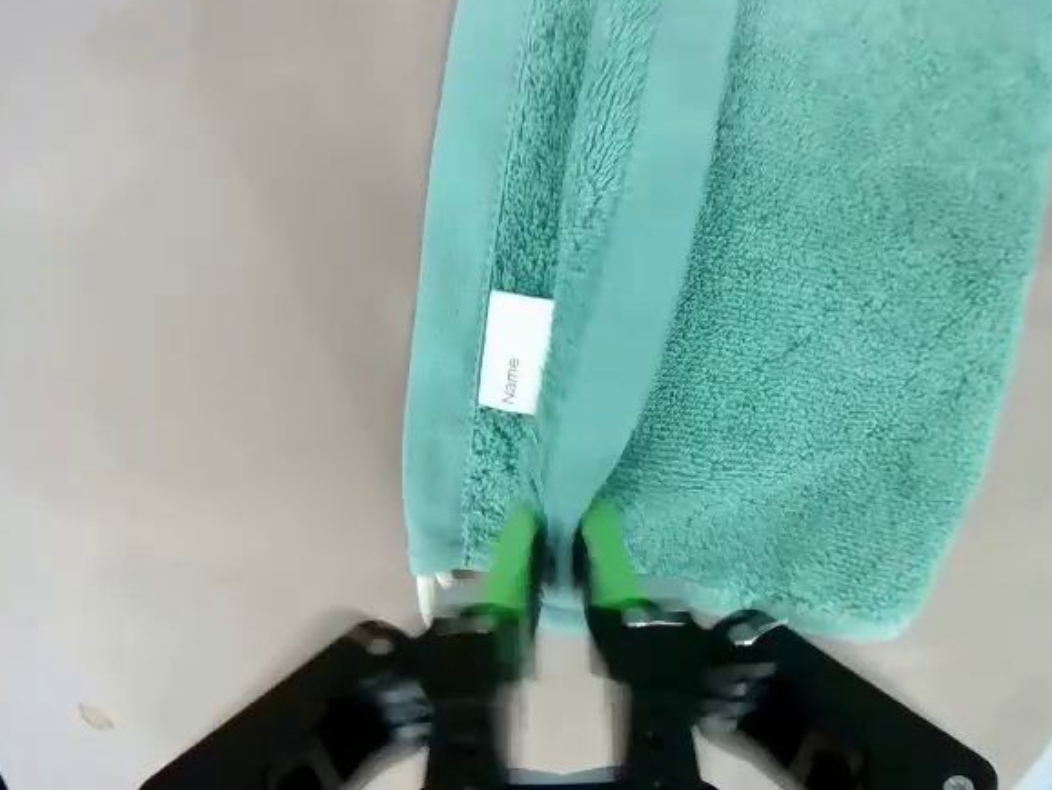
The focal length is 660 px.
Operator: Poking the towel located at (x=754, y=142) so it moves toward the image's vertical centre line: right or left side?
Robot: right
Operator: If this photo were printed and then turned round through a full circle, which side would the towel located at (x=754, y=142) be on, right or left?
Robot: right
